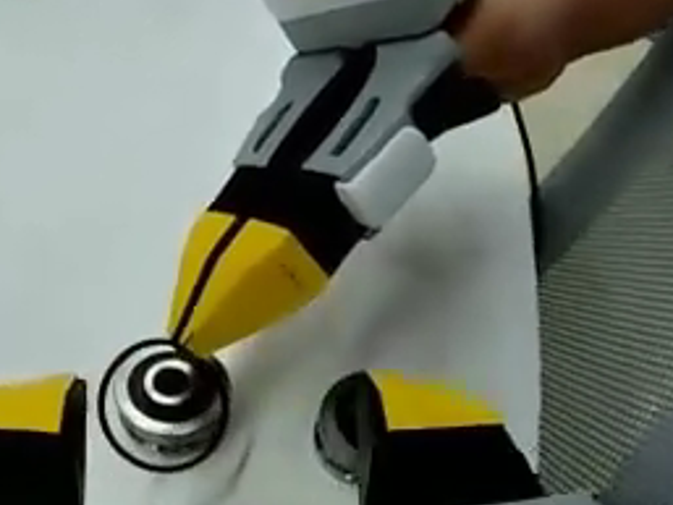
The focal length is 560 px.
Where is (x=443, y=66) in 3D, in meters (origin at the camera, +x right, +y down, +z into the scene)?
(0.037, -0.060, 0.175)

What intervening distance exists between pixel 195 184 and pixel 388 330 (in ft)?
0.452

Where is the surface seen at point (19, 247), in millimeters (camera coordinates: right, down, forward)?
(-156, 3, 246)

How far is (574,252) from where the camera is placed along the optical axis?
306 millimetres

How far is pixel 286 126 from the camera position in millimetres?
205

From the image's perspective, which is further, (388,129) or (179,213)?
(179,213)

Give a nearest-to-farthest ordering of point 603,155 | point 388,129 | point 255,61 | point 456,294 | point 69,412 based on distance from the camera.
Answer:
point 69,412 → point 388,129 → point 456,294 → point 603,155 → point 255,61

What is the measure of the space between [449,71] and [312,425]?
138mm

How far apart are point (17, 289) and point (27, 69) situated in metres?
0.245

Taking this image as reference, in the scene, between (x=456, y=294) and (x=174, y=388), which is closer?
(x=174, y=388)

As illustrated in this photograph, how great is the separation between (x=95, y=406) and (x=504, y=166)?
281 mm

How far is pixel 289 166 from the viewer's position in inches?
7.80

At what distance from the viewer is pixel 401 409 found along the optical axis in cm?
10.2

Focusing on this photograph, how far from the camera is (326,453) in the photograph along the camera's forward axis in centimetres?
19.3

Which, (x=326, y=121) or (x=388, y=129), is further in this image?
(x=326, y=121)

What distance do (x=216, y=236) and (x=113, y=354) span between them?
76 millimetres

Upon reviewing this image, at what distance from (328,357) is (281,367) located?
0.021 m

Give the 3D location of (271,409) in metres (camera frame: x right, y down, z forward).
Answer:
(-0.023, 0.062, 0.211)

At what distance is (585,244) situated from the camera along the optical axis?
301 millimetres

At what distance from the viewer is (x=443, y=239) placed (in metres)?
0.296

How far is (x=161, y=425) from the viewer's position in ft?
0.586

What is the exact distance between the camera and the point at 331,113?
209 millimetres

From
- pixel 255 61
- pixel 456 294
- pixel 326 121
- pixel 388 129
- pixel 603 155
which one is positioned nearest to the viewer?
pixel 388 129
